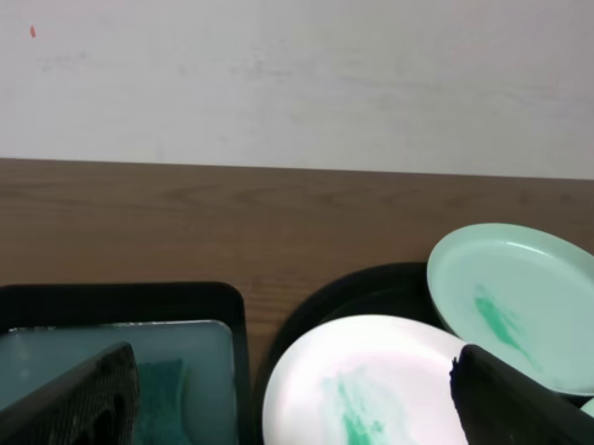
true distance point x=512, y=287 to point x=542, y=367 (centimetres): 8.5
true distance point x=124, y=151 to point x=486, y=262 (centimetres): 48.9
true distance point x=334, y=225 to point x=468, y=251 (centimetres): 15.6
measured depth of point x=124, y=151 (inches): 22.4
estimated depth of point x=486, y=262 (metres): 0.405
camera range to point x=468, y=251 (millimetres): 413
